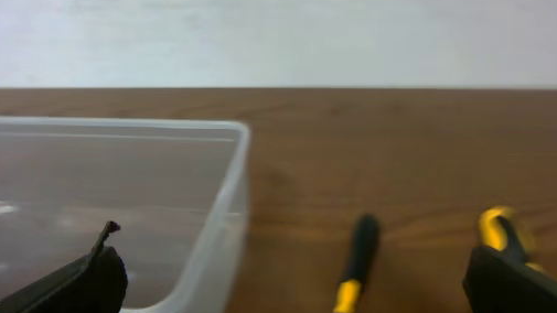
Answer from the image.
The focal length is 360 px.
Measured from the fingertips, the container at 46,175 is 37 centimetres away.
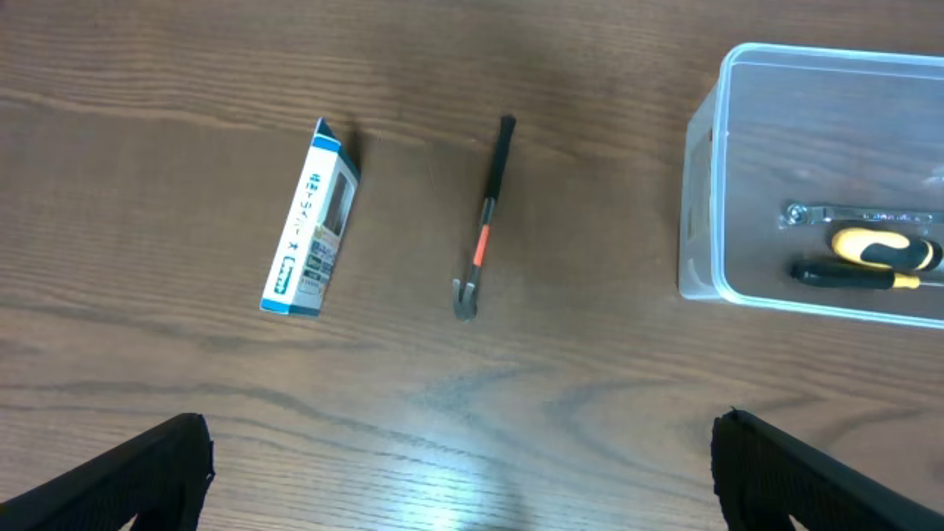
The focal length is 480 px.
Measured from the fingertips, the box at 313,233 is 28 centimetres away.
